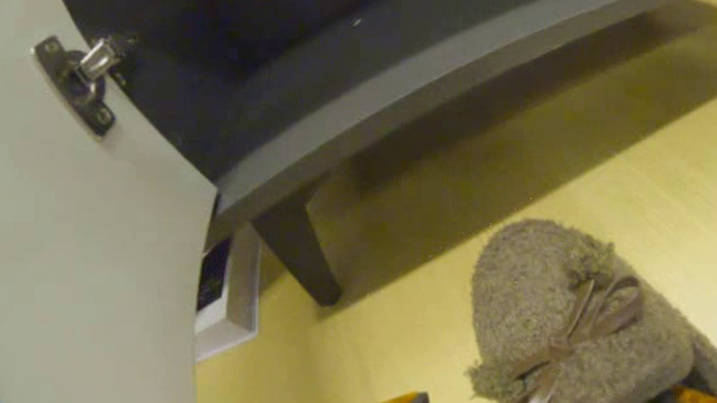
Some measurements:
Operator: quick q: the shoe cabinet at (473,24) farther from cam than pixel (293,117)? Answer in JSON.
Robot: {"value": false}
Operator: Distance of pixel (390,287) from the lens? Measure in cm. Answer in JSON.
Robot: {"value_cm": 25.2}
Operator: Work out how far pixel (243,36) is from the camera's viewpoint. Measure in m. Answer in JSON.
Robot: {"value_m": 0.348}
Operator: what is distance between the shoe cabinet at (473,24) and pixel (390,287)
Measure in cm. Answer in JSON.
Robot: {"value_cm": 17.9}
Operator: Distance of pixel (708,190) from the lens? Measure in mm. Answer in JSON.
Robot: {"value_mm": 158}
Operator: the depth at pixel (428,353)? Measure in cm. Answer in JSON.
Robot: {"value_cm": 20.6}
